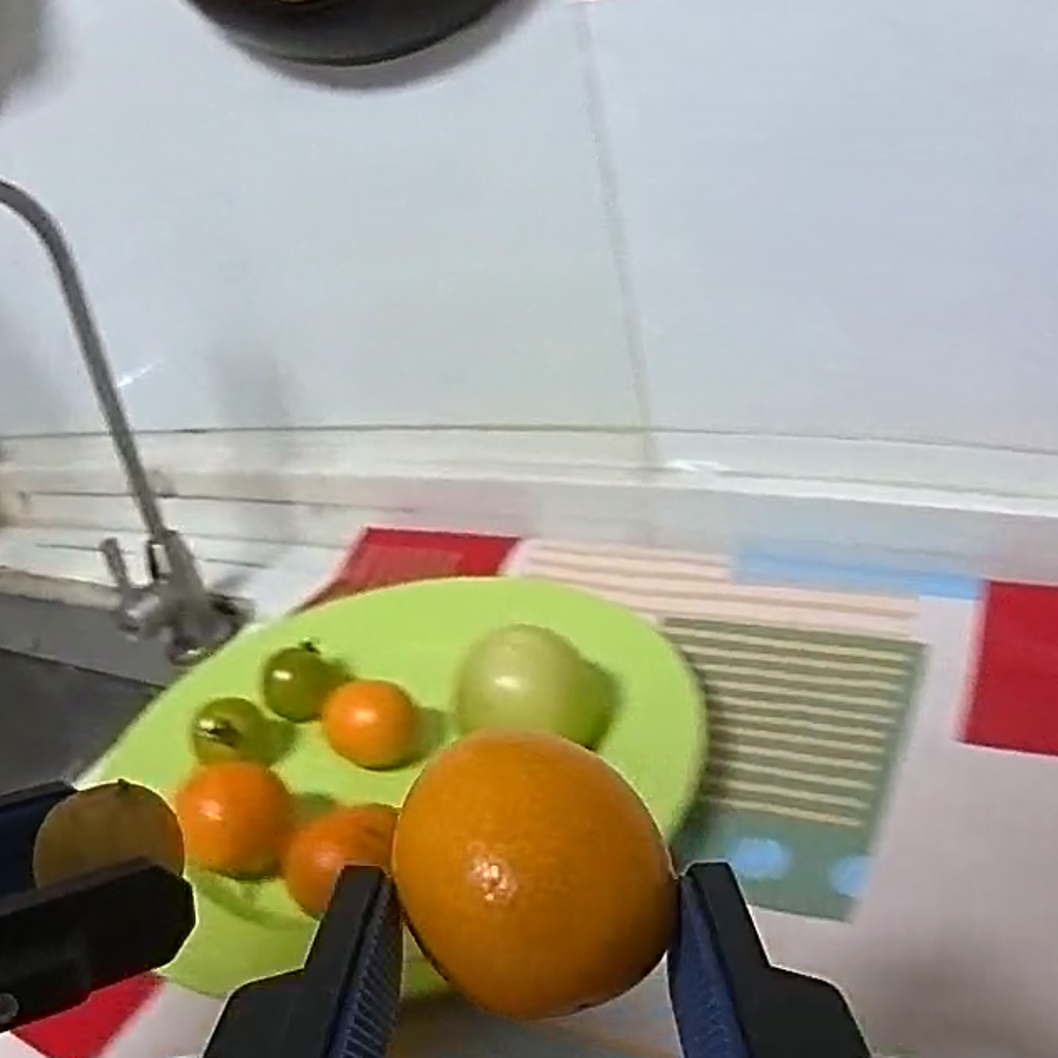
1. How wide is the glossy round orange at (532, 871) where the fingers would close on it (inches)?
1.2
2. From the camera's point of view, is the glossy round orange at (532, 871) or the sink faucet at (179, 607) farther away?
sink faucet
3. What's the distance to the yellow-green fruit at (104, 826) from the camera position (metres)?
0.161
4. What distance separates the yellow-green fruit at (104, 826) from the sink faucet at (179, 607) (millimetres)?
355
